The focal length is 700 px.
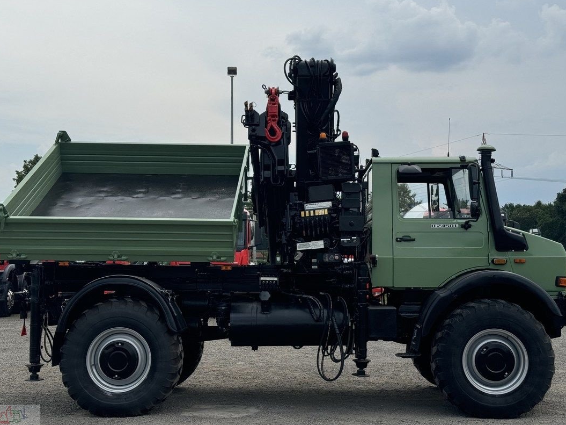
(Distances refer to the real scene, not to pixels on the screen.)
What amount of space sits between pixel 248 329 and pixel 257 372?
274cm

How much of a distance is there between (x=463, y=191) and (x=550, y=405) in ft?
8.69

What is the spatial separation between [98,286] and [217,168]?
2.22 meters

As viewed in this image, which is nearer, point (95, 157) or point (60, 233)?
point (60, 233)

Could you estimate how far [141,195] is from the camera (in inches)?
338

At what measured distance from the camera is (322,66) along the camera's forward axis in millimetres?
8479

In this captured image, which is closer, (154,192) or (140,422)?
(140,422)

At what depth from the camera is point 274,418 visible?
734cm

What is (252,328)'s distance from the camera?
7.86 meters

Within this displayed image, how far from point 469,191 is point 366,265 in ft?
4.64

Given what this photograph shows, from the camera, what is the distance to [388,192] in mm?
7946

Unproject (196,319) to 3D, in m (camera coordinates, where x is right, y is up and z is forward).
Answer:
(-1.02, -1.26, 8.21)

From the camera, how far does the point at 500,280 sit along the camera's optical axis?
24.3ft

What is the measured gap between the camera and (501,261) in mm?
7728

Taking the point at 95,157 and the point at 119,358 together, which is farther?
the point at 95,157

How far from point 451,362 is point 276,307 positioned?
2.03 m

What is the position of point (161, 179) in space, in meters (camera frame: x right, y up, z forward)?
(-1.55, 0.42, 8.86)

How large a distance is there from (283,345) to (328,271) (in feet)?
3.26

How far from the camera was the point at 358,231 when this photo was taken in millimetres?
7927

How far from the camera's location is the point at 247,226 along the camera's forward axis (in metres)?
9.68

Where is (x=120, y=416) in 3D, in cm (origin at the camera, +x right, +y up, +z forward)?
(-174, -217, 748)
